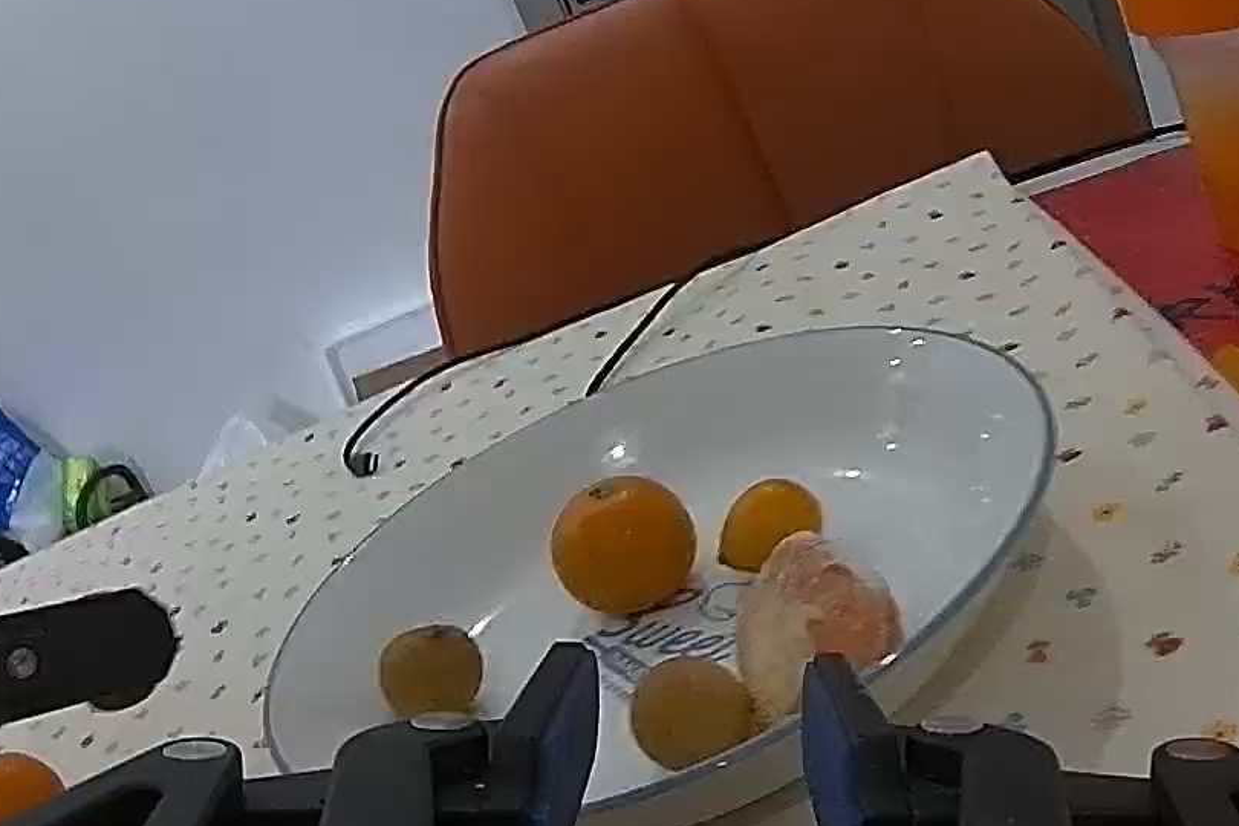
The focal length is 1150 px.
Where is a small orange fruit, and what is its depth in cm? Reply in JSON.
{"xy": [624, 539], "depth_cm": 29.8}
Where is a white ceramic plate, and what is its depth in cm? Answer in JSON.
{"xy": [921, 442], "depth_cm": 30.4}
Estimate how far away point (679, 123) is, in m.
0.759
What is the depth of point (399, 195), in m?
1.798
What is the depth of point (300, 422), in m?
1.863
